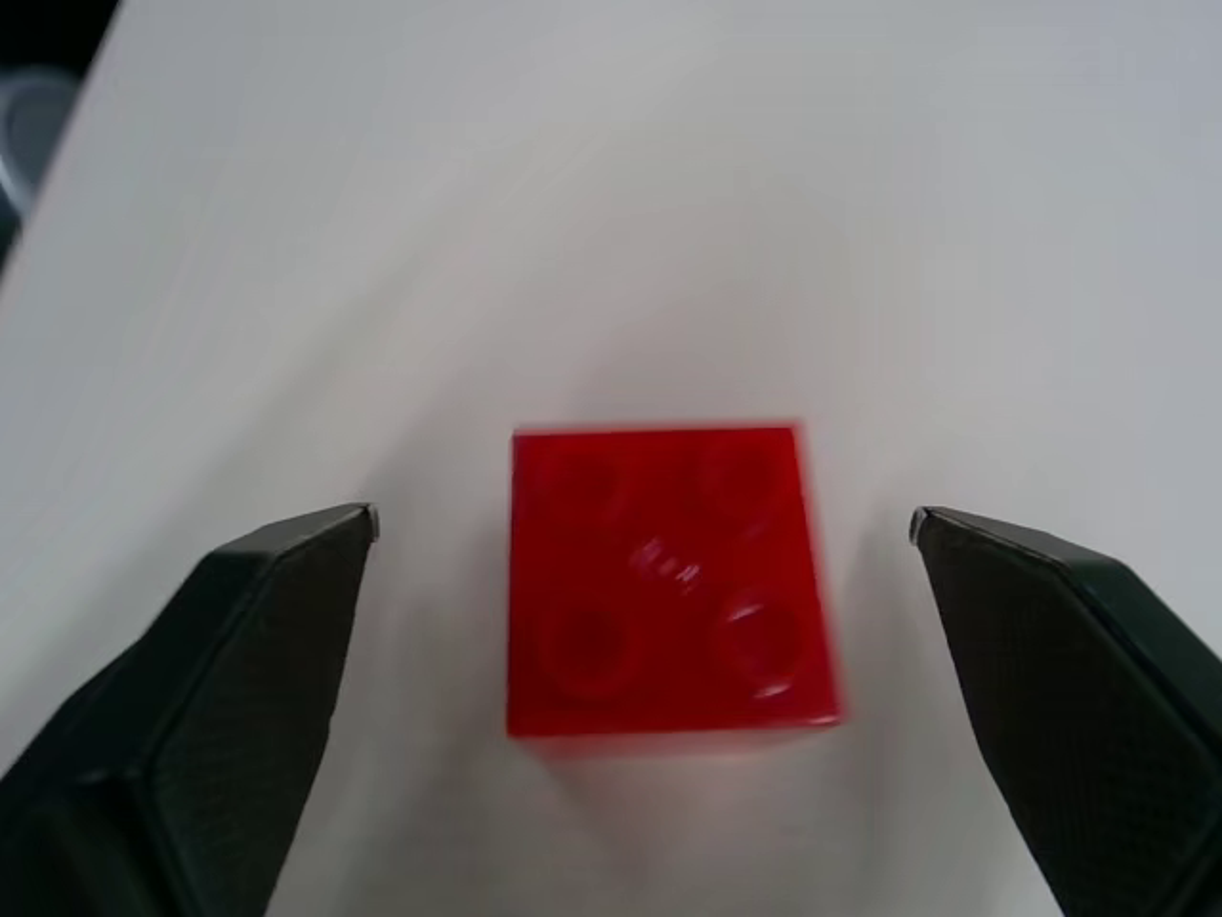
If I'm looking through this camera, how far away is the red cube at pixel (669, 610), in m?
0.077 meters from the camera.
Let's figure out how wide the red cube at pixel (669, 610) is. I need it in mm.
Close to 32 millimeters.
